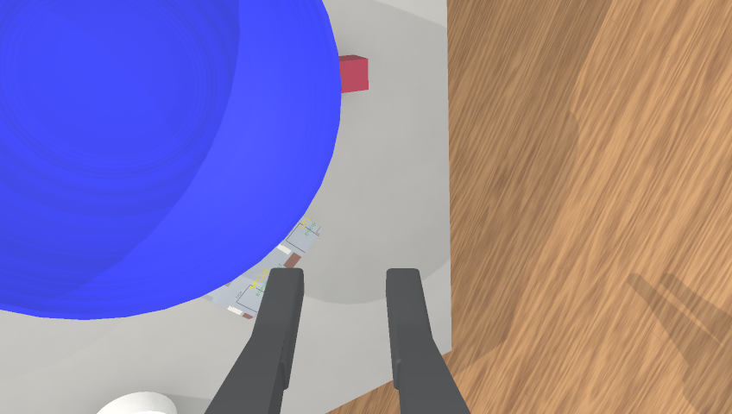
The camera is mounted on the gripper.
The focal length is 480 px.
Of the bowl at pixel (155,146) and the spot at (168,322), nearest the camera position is the bowl at pixel (155,146).
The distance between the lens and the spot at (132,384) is 332 millimeters.
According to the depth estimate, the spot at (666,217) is 500 millimeters from the camera.
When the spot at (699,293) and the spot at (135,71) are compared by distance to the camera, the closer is the spot at (135,71).
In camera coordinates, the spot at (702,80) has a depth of 495 millimeters.
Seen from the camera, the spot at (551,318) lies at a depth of 587 millimeters.
